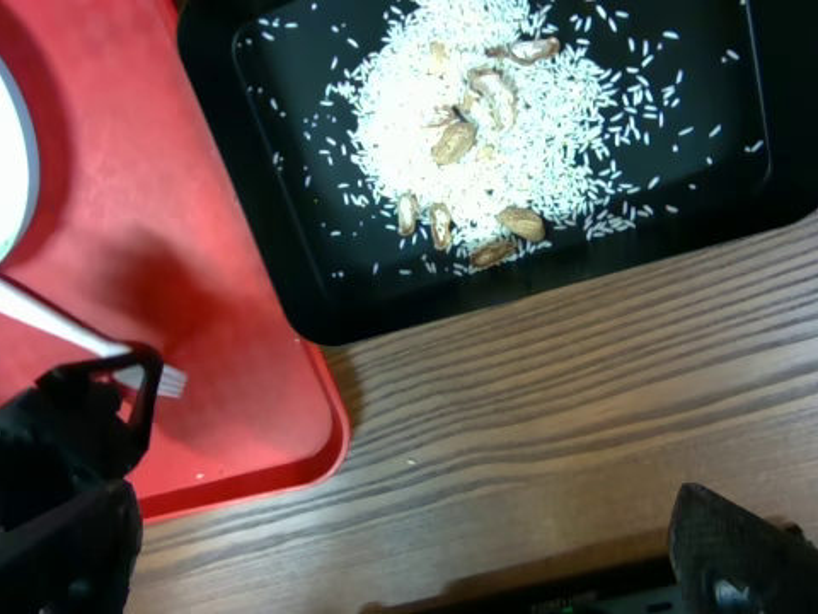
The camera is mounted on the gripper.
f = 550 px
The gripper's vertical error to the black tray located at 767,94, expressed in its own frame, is 5.4 centimetres up.
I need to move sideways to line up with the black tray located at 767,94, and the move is 17.3 centimetres to the right.
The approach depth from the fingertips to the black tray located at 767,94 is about 21.0 centimetres.
